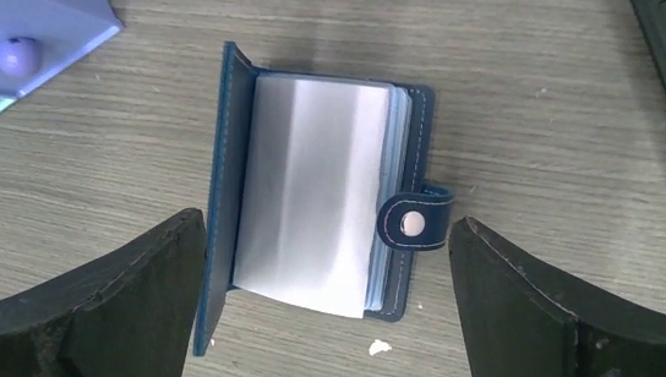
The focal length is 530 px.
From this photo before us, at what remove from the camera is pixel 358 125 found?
0.698 feet

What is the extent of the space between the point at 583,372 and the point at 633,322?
0.011 m

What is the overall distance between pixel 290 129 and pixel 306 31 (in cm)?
4.9

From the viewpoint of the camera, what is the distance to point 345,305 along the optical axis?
0.220 m

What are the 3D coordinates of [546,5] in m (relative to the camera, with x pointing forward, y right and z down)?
(0.210, 0.086, -0.074)

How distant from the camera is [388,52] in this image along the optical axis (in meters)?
0.228

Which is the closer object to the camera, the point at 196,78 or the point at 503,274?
the point at 503,274

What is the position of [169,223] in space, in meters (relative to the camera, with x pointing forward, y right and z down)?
(0.134, -0.041, 0.009)

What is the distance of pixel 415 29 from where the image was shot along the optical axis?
0.737 ft

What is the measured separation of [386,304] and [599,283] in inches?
3.39

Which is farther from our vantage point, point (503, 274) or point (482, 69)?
point (482, 69)

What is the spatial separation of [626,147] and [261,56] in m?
0.160

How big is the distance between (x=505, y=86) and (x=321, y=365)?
0.490ft

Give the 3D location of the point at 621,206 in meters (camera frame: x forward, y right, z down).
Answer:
(0.208, 0.114, 0.007)

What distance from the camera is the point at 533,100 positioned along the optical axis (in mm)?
214

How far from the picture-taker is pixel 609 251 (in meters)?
0.211

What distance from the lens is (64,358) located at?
0.246 ft

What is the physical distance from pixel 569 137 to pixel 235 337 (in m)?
0.177

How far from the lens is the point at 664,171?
0.666ft

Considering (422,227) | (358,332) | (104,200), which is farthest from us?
(104,200)

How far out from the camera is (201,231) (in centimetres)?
14.8

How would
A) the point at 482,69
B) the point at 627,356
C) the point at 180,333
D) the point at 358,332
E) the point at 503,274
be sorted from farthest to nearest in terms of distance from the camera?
the point at 358,332 > the point at 482,69 > the point at 180,333 > the point at 503,274 > the point at 627,356

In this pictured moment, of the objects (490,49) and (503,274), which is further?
(490,49)
